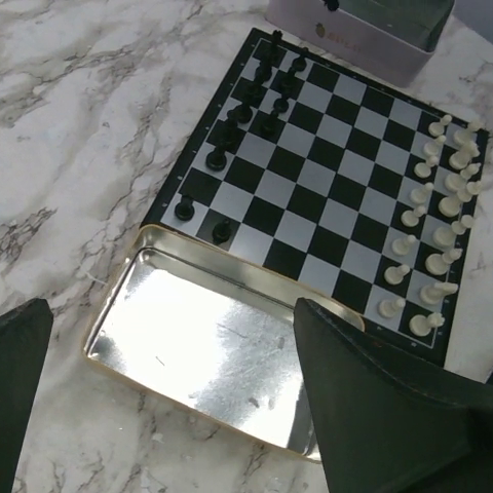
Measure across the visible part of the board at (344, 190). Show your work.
Physical span ≈ 28.2 cm
Edges: (199, 121), (465, 248)
Apparent span = √((465 − 199)² + (248 − 121)²) = 295 px
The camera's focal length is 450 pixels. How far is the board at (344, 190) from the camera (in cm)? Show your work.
Depth = focal length × physical span ÷ apparent span = 450 × 28.2 ÷ 295 = 43.0 cm
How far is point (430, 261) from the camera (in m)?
0.401
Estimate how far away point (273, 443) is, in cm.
34.2
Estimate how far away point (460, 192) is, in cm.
40.8
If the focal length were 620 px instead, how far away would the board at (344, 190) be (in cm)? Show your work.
Depth = focal length × physical span ÷ apparent span = 620 × 28.2 ÷ 295 = 59.3 cm
